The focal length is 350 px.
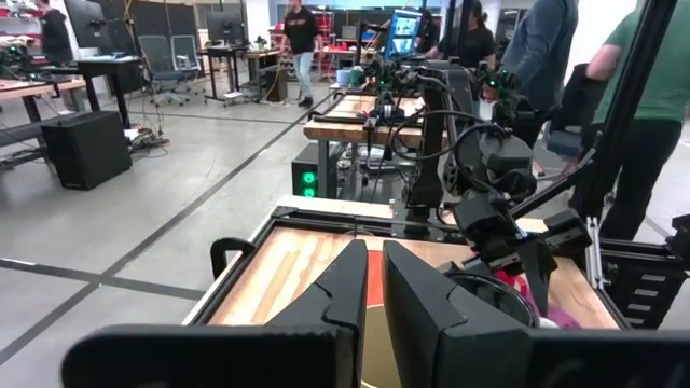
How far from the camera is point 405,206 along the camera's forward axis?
881mm

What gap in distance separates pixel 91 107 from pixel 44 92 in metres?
0.648

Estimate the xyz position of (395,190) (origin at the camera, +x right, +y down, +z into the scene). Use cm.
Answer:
(37.1, -5.2, 271.7)

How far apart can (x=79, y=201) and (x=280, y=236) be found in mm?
2827

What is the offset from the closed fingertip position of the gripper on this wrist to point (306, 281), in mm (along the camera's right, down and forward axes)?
(-93, 154, 604)

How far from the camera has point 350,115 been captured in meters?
2.023

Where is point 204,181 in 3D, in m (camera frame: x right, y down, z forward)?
(-1.328, -0.142, 3.240)

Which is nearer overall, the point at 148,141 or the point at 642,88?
the point at 642,88

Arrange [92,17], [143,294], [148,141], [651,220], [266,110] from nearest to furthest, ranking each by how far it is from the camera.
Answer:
[143,294] < [651,220] < [92,17] < [148,141] < [266,110]

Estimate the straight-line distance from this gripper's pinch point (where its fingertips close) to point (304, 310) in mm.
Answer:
49

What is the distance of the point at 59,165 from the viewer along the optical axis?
2.910m

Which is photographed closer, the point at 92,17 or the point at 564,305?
the point at 564,305

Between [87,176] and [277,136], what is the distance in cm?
213.0

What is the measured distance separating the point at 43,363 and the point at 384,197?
2.069m

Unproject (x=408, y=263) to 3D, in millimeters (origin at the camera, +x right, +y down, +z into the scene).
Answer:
(15, 16, 85)

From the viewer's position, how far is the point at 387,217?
93.2cm

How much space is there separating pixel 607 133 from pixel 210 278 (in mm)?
1969

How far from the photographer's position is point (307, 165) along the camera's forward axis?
2.349 metres

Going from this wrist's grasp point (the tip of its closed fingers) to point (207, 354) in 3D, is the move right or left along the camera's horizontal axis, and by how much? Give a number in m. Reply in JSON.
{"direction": "left", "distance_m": 0.024}

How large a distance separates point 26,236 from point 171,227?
94.5 centimetres

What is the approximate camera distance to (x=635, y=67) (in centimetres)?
63.1

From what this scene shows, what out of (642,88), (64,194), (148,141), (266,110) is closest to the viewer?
(642,88)

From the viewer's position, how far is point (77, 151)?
2831 mm

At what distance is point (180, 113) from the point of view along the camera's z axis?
544.0 cm

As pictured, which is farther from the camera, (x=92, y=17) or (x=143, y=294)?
(x=92, y=17)

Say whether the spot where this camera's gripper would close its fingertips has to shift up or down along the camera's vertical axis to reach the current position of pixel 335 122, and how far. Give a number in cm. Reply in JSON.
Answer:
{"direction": "up", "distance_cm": 44.0}

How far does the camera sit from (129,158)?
3407 mm
